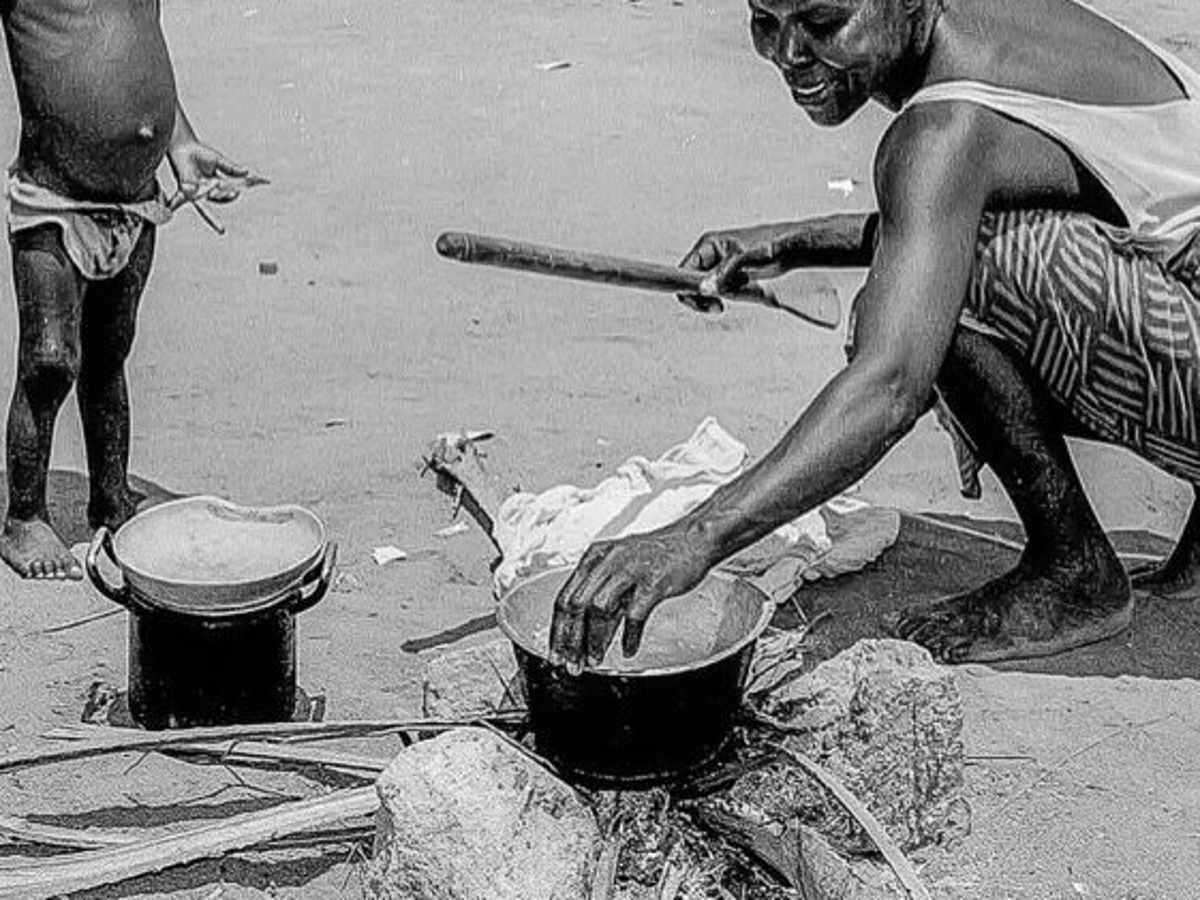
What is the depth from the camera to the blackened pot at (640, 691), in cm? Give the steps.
Edges: (497, 619), (770, 619)
Actual span parallel to the image plane ≈ 29.4 cm
Span in the image = 770 − 497 = 273 px
Focal length ≈ 2160 px
Depth = focal length × actual span ÷ span in the image = 2160 × 29.4 ÷ 273 = 232.6 cm
